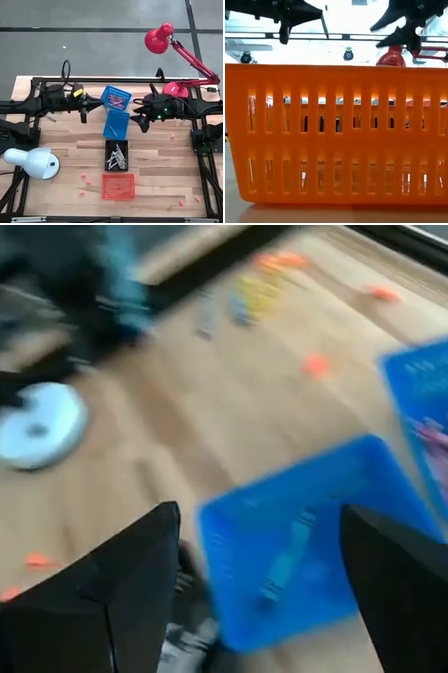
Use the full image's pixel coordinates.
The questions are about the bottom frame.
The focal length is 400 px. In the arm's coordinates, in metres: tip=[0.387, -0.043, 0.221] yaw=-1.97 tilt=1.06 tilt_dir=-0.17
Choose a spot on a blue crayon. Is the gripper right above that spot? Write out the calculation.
Blue crayon: pixel (288, 561)
Spot straight below the gripper: (364, 662)
Offset right in the picture ≈ -0.045 m
Offset up in the picture ≈ 0.076 m
Picture right, in the arm's axes = (cos(yaw), sin(yaw)) = (cos(-1.97), sin(-1.97)) = (-0.389, -0.921)
Picture up, in the arm's axes = (-sin(yaw), cos(yaw)) = (0.921, -0.389)
Move = offset right × picture right + offset up × picture up = -0.045 × (-0.389, -0.921) + 0.076 × (0.921, -0.389) = (0.088, 0.012) m
Target = tip + move = (0.387, -0.043) + (0.088, 0.012) = (0.475, -0.031) m
Length of the move = √(0.088² + 0.012²) = 0.089 m
Lined up (within 0.02 m)? 0.089 ≥ 0.02, so no
